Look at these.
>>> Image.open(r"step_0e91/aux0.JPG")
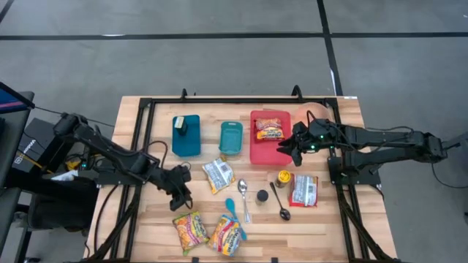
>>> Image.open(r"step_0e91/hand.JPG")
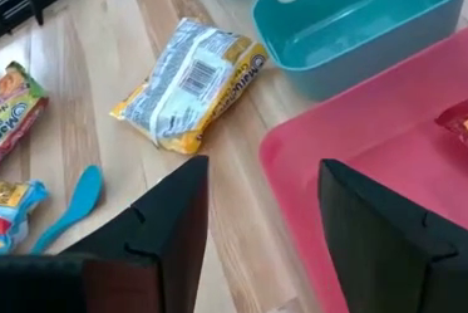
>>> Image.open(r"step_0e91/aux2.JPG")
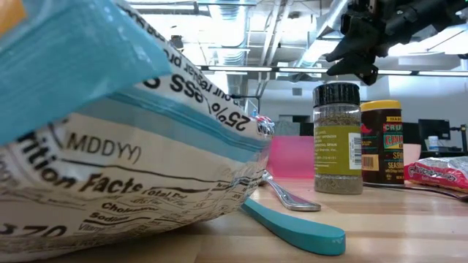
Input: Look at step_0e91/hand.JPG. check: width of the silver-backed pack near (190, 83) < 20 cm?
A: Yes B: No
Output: A
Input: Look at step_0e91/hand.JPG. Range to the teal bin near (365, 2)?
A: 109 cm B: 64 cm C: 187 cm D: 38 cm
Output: D
